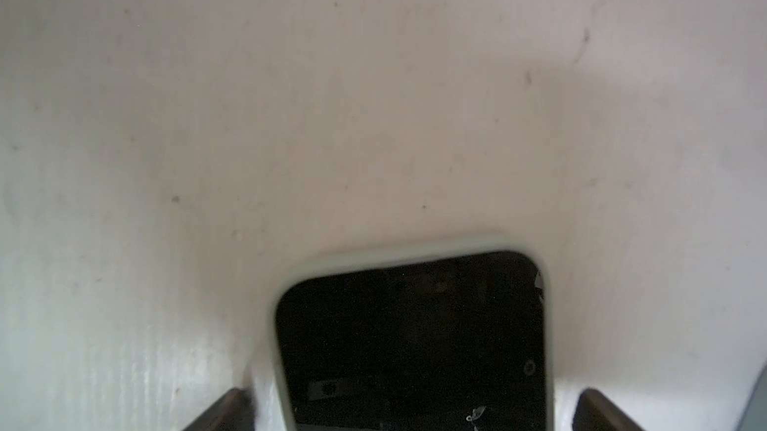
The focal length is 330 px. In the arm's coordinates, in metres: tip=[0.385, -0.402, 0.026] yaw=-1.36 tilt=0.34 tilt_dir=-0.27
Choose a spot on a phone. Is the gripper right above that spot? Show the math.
Phone: pixel (413, 362)
Where the gripper would land: (414, 407)
Gap right in the picture ≈ 0.000 m
Gap up in the picture ≈ 0.014 m
Picture right, in the arm's axes = (cos(yaw), sin(yaw)) = (cos(-1.36), sin(-1.36)) = (0.209, -0.978)
Picture up, in the arm's axes = (-sin(yaw), cos(yaw)) = (0.978, 0.209)
Move = gap right * picture right + gap up * picture up = 0.000 * (0.209, -0.978) + 0.014 * (0.978, 0.209) = (0.014, 0.003) m
Target = tip + move = (0.385, -0.402) + (0.014, 0.003) = (0.399, -0.399) m
Length of the move = sqrt(0.014^2 + 0.003^2) = 0.014 m
Lined up (within 0.02 m)? 0.014 < 0.02, so yes
